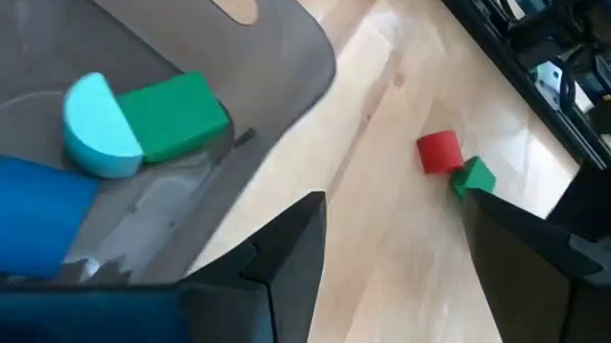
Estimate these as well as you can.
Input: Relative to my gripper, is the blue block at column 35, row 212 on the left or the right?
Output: left
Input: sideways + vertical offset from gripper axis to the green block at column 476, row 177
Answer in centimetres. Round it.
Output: 9 centimetres to the right and 8 centimetres down
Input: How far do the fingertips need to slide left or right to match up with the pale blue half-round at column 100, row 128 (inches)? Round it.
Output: 4 inches to the left
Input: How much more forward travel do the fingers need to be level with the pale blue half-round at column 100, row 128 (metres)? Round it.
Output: 0.03 metres
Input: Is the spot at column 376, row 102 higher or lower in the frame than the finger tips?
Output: higher
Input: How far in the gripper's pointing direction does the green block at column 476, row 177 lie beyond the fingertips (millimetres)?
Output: 178 millimetres
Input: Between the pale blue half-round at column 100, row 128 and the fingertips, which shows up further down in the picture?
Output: the fingertips
